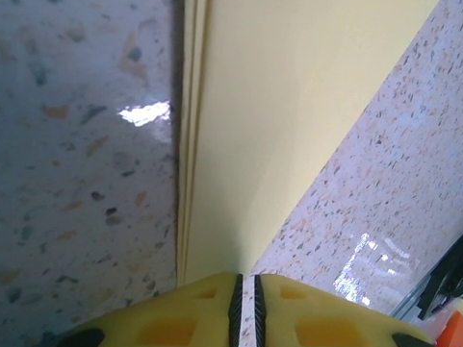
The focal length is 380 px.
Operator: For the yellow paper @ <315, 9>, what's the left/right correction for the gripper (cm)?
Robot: Probably 1.3 cm right.
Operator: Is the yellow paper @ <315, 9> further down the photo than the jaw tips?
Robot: No.
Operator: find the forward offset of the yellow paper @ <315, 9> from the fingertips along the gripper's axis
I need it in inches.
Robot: It's 0.3 in.
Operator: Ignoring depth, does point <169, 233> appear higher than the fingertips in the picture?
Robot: Yes.
